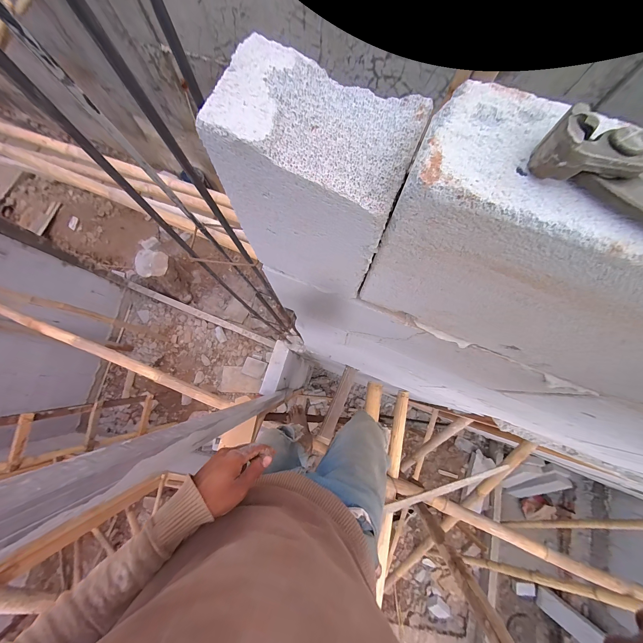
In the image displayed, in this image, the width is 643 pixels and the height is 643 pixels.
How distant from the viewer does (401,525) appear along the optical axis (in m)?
2.129

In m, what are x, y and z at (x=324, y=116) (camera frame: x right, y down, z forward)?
(0.002, -0.124, 0.167)

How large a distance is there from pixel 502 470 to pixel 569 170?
150.5 cm

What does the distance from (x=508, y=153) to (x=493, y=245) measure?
0.044m

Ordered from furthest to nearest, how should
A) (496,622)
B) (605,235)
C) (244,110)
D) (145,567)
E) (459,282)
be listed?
(496,622) > (145,567) > (459,282) > (244,110) > (605,235)

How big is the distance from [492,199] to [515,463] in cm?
154.5

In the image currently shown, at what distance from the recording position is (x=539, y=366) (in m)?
0.295

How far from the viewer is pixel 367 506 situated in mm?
533

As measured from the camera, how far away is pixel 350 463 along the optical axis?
24.00 inches

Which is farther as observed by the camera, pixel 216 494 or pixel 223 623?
pixel 216 494

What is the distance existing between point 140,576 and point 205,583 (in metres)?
0.132

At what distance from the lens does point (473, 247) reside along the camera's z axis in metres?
0.159

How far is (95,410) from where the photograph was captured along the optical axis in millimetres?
2119

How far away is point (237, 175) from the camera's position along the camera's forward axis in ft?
0.612

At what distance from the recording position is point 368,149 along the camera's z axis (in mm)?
159

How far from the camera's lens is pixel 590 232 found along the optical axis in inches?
4.93

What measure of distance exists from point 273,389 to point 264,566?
1018 millimetres

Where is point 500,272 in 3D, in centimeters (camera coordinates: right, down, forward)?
(11.2, -3.1, 17.1)

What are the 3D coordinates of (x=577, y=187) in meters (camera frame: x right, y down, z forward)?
(0.121, -0.063, 0.129)

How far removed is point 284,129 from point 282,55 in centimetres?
4.6

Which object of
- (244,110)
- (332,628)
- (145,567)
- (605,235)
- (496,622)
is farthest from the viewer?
(496,622)

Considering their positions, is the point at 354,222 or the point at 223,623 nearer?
the point at 354,222

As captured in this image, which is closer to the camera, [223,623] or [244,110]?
[244,110]
